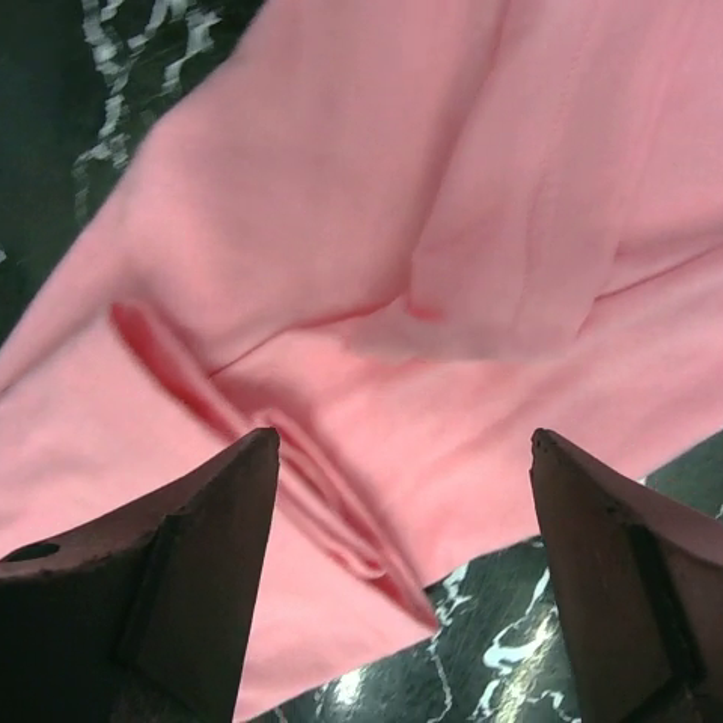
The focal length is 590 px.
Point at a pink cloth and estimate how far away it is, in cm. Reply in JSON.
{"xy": [430, 232], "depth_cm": 17.5}
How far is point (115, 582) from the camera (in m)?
0.07
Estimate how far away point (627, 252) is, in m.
0.18
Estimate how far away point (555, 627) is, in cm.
25.7
